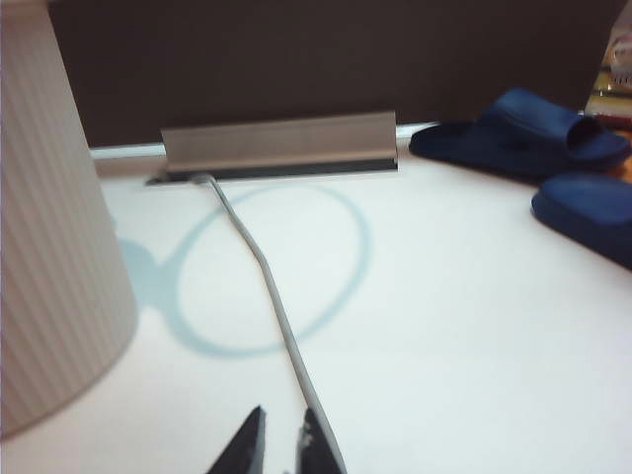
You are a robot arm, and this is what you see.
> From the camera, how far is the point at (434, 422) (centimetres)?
about 26.0 cm
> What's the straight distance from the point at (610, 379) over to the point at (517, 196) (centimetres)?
about 26.8 cm
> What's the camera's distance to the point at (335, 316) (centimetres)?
about 35.4 cm
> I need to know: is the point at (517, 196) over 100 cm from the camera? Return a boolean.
false
